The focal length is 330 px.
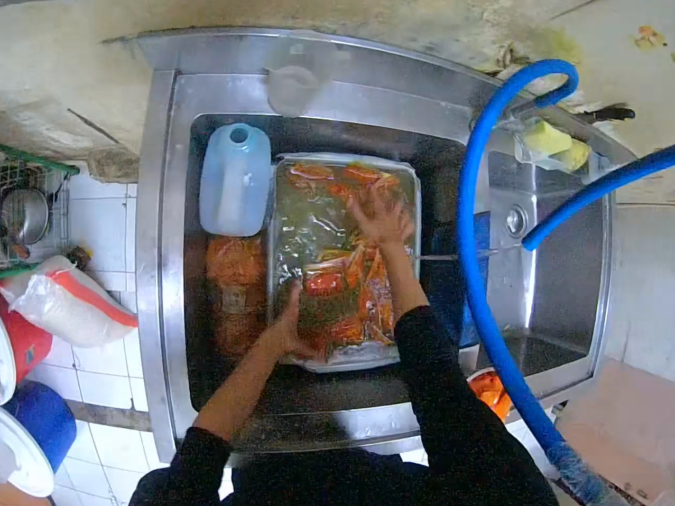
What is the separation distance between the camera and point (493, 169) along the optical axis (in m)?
0.946

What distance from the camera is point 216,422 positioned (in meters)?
0.364

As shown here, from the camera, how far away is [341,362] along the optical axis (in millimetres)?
681

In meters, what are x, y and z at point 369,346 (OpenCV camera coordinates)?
(0.073, 0.206, 0.698)

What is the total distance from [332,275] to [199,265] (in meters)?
0.306

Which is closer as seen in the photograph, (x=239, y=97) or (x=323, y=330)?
(x=239, y=97)

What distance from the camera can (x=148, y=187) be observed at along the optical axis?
0.415 metres

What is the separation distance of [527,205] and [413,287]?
75.3 centimetres

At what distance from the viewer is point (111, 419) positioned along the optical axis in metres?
1.141

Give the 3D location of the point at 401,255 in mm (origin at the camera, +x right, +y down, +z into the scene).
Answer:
(108, 4, 541)

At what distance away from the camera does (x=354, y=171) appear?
68.4 cm

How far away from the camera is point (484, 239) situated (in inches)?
22.91

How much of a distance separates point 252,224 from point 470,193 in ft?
1.235

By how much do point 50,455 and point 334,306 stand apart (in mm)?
1639

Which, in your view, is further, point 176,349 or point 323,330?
point 323,330

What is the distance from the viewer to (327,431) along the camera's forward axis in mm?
531

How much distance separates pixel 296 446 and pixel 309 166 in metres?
0.552

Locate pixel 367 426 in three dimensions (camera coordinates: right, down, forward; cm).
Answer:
(6.3, 32.2, 54.6)

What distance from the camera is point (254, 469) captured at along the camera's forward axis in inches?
19.03

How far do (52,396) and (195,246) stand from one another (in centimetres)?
126.3
